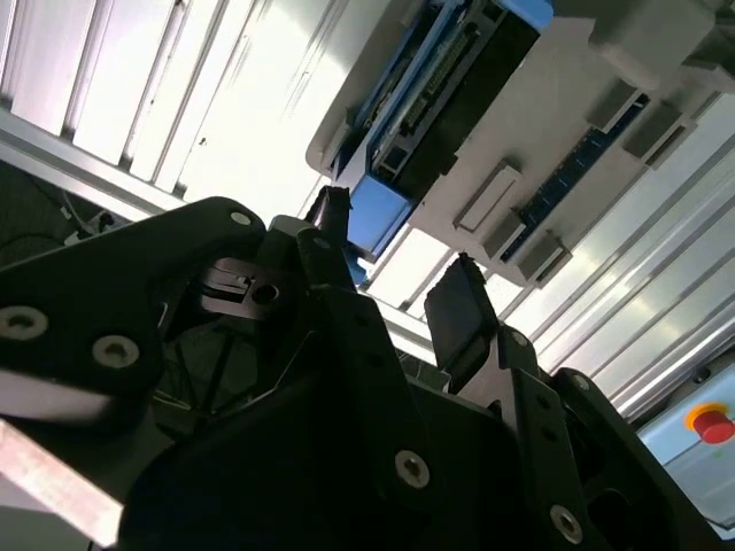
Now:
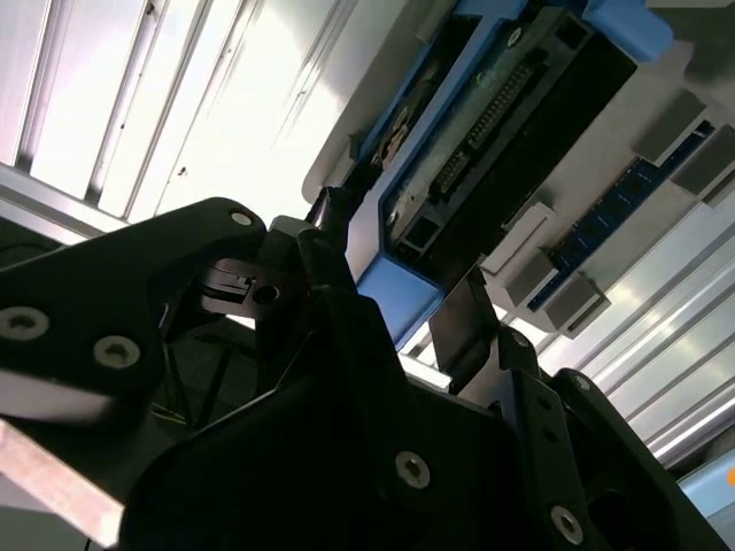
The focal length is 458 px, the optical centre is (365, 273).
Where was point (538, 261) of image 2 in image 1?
[509, 219]
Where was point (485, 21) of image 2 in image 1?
[445, 7]
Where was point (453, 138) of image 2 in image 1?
[419, 91]
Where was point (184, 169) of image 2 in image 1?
[204, 139]
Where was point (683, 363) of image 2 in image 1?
[641, 320]
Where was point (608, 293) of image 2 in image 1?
[573, 250]
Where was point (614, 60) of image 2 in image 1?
[523, 30]
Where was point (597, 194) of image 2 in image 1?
[559, 160]
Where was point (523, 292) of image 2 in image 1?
[496, 246]
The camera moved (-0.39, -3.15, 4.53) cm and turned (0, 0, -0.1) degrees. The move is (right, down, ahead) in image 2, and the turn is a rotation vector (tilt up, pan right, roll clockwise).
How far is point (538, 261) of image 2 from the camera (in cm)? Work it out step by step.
In image 1: (509, 219)
Lens distortion: small
Corrected for the turn = (509, 219) rotated by (0, 0, 0.1) degrees = (509, 219)
Parallax in y = 219 - 261 = -42 px
Pixels from centre = 219 - 273 = -54 px
Depth = (focal length * move down - pixels from centre * move ahead) / parallax = (458 * (-3.15) - (-54) * 4.53) / (-42) = (-1442.7 - (-244.62)) / (-42) = -1198.08 / (-42) = 28.5 cm
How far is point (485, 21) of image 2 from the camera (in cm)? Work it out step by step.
In image 1: (445, 7)
Lens distortion: small
Corrected for the turn = (445, 7) rotated by (0, 0, 0.1) degrees = (445, 7)
Parallax in x = 445 - 485 = -40 px
Pixels from centre = 445 - 365 = 80 px
Depth = (focal length * move right - pixels from centre * move ahead) / parallax = (458 * (-0.39) - 80 * 4.53) / (-40) = (-178.62 - 362.4) / (-40) = -541.02 / (-40) = 13.5 cm
